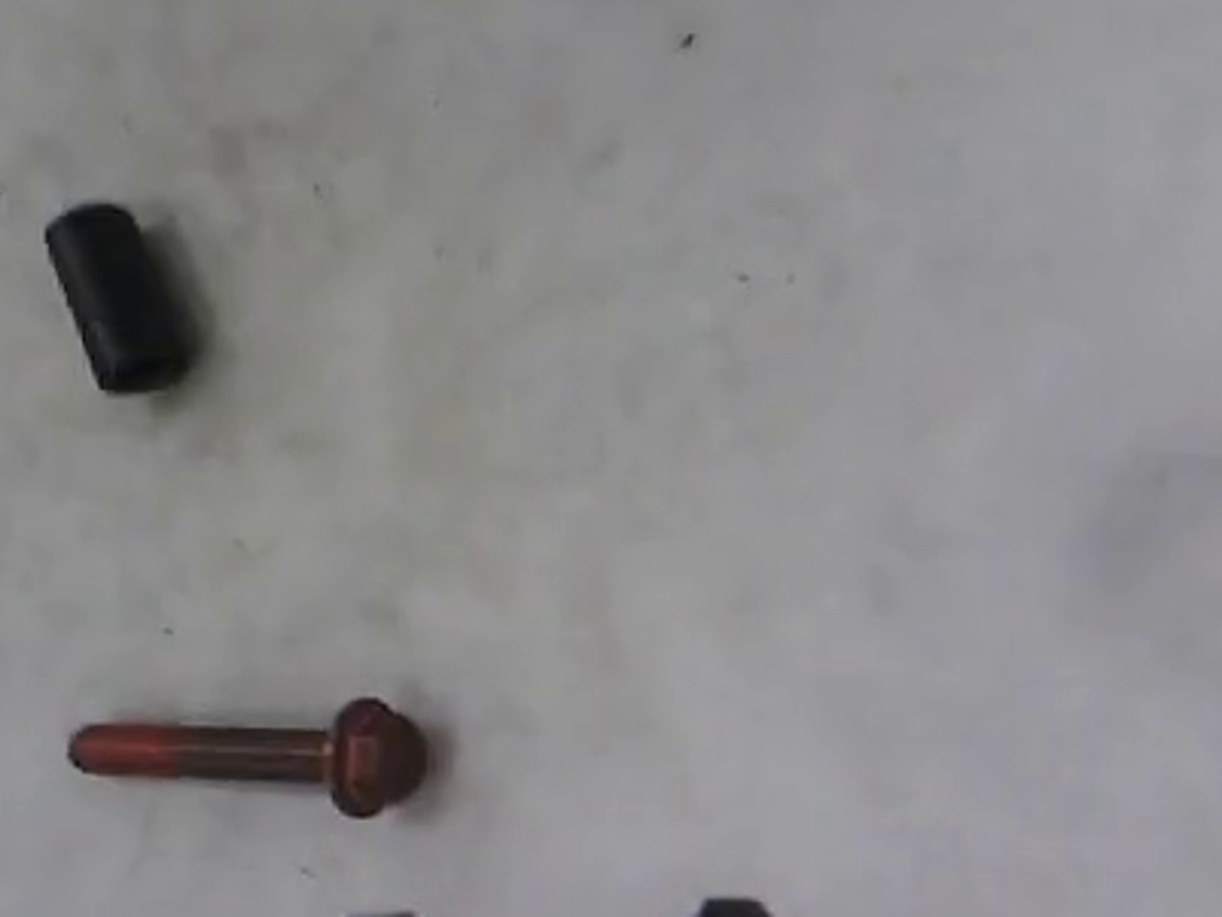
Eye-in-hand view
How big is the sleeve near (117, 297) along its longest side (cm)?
roughly 3.4 cm
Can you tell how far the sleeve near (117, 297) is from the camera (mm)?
roughly 266 mm
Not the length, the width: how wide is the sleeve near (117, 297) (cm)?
roughly 2.0 cm
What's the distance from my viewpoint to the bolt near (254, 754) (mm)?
roughly 255 mm
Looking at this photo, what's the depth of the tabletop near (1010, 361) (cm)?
roughly 21.9 cm
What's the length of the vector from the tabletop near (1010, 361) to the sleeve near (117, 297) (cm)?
roughly 15.2 cm
